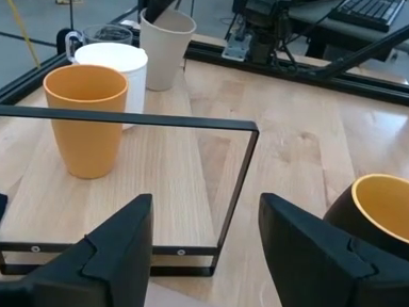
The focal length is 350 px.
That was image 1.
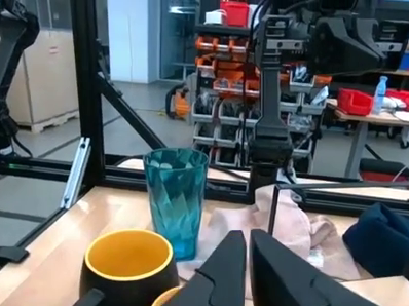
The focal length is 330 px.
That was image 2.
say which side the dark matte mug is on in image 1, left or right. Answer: right
